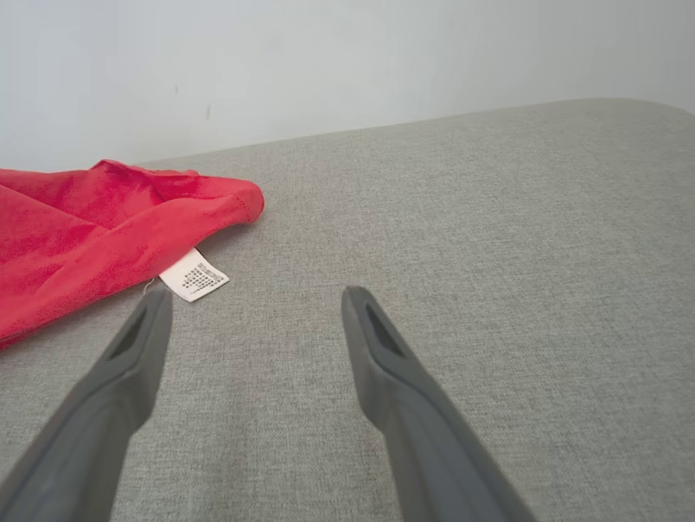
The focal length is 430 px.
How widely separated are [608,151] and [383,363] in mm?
316

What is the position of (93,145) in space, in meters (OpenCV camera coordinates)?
(-0.356, -0.166, 0.554)

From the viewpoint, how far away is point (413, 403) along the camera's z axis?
77 millimetres

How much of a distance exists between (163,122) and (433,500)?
0.598 meters

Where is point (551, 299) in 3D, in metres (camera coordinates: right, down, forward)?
(0.092, 0.018, 0.208)

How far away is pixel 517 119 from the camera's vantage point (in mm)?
397

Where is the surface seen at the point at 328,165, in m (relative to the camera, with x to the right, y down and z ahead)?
(-0.015, -0.075, 0.339)

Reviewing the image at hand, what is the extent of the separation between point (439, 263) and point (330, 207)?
0.085m

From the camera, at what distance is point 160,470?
0.145 m

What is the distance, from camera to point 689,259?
9.01 inches

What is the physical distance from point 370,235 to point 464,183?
85 millimetres

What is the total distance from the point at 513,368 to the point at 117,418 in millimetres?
155

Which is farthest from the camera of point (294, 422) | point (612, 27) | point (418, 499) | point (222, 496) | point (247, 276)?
point (612, 27)

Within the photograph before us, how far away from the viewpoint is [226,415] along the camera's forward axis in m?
0.162

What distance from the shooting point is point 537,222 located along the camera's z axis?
256 mm

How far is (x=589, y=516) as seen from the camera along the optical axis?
138 mm

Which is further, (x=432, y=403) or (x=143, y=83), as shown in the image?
(x=143, y=83)

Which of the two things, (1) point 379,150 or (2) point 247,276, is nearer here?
(2) point 247,276

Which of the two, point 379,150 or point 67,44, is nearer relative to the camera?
point 379,150

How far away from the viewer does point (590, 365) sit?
18.0 cm

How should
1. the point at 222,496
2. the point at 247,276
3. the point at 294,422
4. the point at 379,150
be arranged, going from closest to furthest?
the point at 222,496, the point at 294,422, the point at 247,276, the point at 379,150

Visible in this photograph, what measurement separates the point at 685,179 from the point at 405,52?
0.351 metres

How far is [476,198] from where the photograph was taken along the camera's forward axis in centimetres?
27.9
